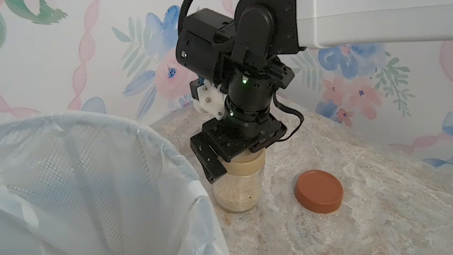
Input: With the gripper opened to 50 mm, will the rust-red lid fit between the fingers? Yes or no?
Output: No
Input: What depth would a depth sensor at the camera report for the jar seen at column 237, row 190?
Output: 479 mm
